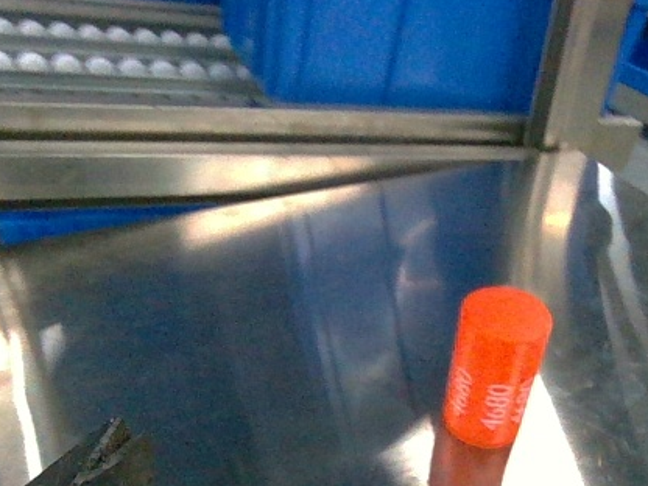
please estimate depth for pixel (x=478, y=169)
I need it in cm.
70.4

Which is nearer to us in this shot, the capacitor at (x=494, y=365) or pixel (x=276, y=33)?
capacitor at (x=494, y=365)

Which lies at the greater depth: pixel (x=634, y=436) or pixel (x=595, y=86)?
pixel (x=595, y=86)

